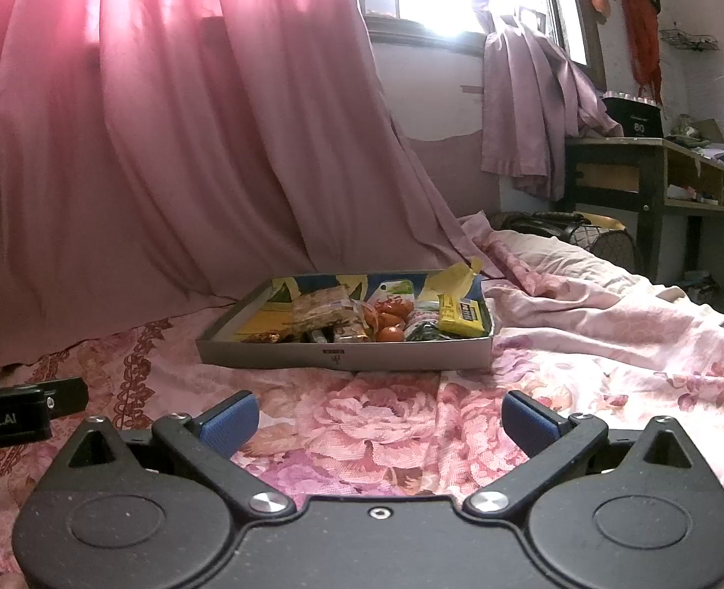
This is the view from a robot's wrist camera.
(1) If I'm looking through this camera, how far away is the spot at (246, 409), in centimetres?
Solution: 11.6 cm
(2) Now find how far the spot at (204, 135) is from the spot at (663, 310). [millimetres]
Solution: 771 mm
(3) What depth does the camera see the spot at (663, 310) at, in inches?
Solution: 13.4 in
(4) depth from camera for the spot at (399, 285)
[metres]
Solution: 0.482 m
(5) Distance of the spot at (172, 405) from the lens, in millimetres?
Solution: 357 mm
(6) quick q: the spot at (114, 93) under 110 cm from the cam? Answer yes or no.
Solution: yes
